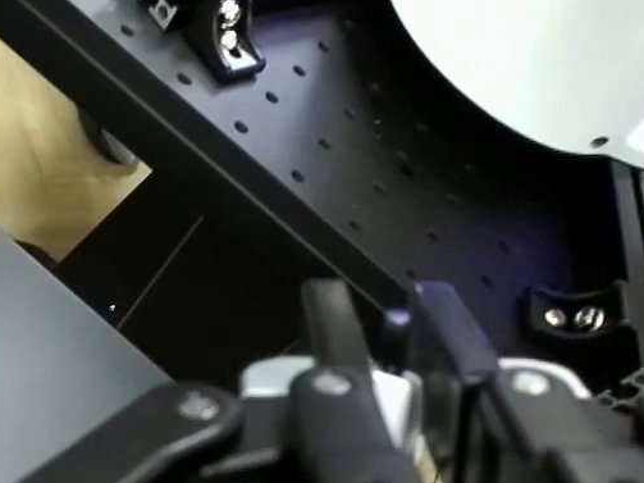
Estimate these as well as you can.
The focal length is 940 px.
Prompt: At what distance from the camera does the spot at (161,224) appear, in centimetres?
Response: 57 centimetres

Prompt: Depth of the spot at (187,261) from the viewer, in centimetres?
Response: 49 centimetres

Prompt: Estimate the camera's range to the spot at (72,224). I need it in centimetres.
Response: 139 centimetres

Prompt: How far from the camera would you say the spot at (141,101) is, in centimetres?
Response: 38 centimetres

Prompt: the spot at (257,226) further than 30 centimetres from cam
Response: yes

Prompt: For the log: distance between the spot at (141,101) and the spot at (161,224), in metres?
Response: 0.21 metres

